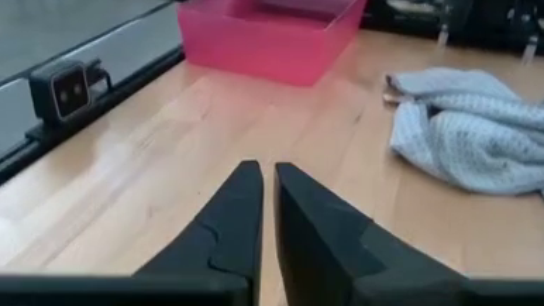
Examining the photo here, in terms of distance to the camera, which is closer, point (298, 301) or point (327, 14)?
point (298, 301)

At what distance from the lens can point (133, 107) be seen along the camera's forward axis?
1.503 feet

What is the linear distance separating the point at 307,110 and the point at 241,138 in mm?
89

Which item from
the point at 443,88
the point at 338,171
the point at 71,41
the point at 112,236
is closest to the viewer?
the point at 112,236

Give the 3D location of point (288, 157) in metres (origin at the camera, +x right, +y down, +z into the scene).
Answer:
(0.013, 0.003, 0.403)

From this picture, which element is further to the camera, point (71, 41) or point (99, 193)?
point (71, 41)

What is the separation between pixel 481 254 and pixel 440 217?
0.037m

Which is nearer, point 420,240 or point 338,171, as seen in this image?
point 420,240

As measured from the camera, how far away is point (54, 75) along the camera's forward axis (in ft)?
1.291

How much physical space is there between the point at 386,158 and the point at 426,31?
0.349 meters

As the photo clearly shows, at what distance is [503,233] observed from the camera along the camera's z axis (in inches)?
13.50

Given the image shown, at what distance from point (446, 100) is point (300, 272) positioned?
41.7 centimetres

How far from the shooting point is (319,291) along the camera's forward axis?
0.257 ft

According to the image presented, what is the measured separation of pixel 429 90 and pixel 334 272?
0.447 meters

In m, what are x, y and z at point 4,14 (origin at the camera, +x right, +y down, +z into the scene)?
(-1.818, -0.936, 2.870)

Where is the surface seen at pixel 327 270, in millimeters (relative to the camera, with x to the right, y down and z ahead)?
(8, 18, 74)

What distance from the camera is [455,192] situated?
1.241ft

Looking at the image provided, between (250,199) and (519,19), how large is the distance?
0.682 m

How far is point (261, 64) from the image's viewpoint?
527mm

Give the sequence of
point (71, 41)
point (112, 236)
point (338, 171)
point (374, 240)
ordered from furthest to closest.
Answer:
point (71, 41) → point (338, 171) → point (112, 236) → point (374, 240)

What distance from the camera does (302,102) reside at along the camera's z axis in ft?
1.620

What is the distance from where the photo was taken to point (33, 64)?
7.416 ft

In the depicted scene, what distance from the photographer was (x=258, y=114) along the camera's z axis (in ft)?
1.521
